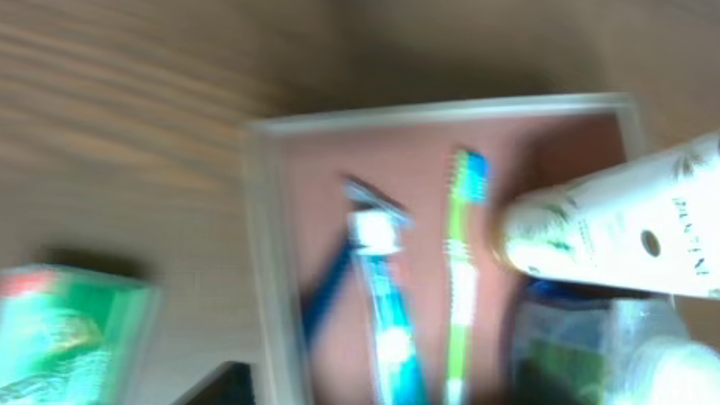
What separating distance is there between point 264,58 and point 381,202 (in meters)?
0.110

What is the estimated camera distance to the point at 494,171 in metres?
0.330

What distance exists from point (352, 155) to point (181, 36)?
119mm

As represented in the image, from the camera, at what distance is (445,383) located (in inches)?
12.10

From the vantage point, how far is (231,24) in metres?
0.299

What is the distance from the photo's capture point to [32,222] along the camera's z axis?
26.2cm

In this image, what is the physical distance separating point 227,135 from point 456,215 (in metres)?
0.148

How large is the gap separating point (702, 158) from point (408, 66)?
0.603 feet

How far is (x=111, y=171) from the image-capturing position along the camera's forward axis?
27.5 centimetres

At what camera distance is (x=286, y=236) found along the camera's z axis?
293mm

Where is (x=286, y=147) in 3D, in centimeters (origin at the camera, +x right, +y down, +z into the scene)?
(-4.3, -3.2, 29.8)

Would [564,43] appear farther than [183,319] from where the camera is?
Yes

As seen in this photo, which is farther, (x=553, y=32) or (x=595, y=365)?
(x=553, y=32)

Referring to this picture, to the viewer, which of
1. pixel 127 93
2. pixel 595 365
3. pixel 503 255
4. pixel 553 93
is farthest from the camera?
pixel 553 93

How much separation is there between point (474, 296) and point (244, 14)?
221 mm

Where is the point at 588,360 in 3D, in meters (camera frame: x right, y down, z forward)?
(0.110, 0.076, 0.240)

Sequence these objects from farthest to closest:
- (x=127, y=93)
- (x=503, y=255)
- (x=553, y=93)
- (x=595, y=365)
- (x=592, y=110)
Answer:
(x=553, y=93)
(x=503, y=255)
(x=127, y=93)
(x=592, y=110)
(x=595, y=365)

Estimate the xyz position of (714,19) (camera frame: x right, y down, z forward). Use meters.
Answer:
(0.284, -0.146, 0.397)

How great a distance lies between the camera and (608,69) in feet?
1.198

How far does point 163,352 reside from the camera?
271 millimetres

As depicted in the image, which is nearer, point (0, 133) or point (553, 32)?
point (0, 133)

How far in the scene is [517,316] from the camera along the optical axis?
0.308 meters

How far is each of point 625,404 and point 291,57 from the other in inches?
9.94
